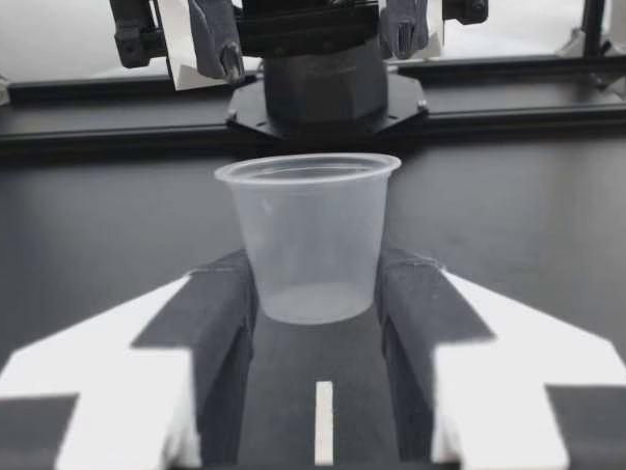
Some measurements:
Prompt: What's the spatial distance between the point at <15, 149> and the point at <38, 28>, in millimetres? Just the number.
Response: 270

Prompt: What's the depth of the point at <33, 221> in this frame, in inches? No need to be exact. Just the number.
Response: 21

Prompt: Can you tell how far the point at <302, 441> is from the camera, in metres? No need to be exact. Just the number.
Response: 0.32

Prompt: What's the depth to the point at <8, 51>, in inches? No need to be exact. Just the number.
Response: 34

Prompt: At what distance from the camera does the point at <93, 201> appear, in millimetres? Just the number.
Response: 561

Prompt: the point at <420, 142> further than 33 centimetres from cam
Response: Yes

